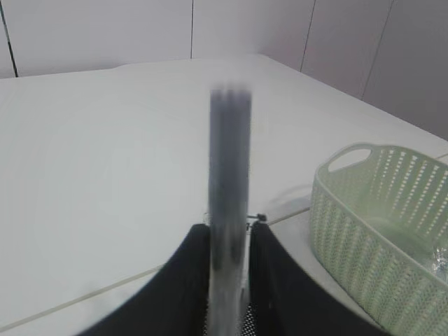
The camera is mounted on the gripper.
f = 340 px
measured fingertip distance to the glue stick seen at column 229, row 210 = 16 millimeters.
